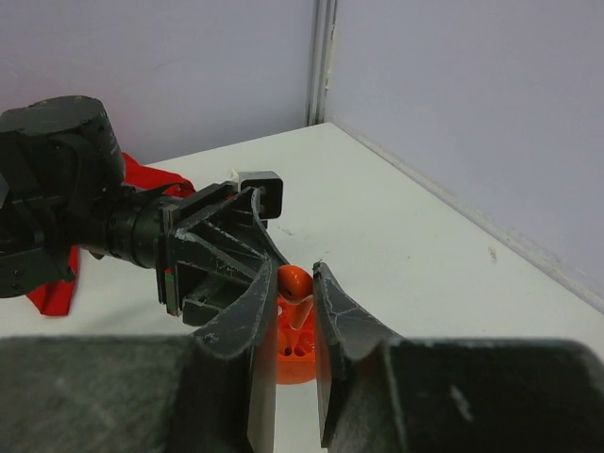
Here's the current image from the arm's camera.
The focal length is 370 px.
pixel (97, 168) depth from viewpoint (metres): 0.246
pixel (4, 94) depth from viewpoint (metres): 0.517
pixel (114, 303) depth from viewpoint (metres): 0.420
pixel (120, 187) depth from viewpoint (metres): 0.273
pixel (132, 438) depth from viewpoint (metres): 0.029
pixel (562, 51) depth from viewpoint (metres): 0.405
